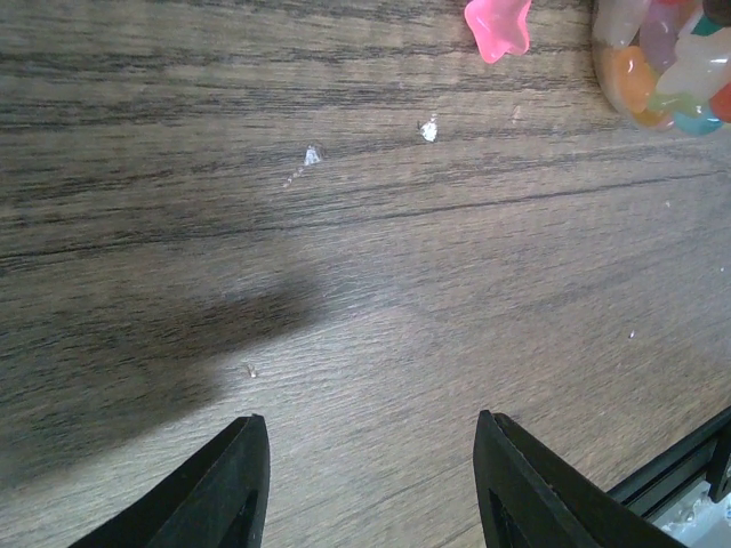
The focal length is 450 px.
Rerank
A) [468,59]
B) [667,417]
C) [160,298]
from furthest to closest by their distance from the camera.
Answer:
1. [667,417]
2. [468,59]
3. [160,298]

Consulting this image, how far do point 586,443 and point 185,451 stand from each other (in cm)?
19.2

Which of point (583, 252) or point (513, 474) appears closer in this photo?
point (513, 474)

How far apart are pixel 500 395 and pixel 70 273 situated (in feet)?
0.47

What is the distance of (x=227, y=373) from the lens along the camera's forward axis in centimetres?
10.6

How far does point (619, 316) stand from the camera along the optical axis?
0.20 meters

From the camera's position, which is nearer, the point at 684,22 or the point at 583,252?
the point at 684,22

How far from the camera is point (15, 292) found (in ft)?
0.26

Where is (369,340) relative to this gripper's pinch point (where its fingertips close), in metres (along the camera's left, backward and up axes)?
(0.001, -0.031, 0.017)

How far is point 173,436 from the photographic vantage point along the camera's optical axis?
10.4 centimetres

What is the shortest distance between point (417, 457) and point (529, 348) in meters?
0.06

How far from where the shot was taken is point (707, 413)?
0.993 feet

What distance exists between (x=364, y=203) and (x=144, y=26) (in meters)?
0.06

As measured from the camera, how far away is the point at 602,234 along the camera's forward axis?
0.17 m

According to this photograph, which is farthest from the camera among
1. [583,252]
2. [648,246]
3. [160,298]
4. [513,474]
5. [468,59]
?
[648,246]

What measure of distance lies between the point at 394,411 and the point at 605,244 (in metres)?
0.11

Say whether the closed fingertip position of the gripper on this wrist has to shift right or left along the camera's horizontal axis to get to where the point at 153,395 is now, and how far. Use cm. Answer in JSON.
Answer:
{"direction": "left", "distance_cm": 4.8}

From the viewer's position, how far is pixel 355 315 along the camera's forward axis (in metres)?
0.12

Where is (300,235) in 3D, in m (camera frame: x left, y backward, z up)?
(0.016, -0.105, 0.010)

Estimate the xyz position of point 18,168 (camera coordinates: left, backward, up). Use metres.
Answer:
(0.059, -0.074, 0.018)

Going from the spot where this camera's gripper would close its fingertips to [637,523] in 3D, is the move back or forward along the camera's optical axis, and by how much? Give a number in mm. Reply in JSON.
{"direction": "back", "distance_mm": 42}

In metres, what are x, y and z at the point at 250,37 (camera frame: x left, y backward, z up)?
(0.023, -0.086, 0.047)

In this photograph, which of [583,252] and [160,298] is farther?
[583,252]

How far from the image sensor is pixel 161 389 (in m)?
0.10

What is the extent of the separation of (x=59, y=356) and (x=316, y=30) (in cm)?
8.3

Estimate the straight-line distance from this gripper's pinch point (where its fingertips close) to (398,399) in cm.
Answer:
4.5

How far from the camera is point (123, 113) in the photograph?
0.08 meters
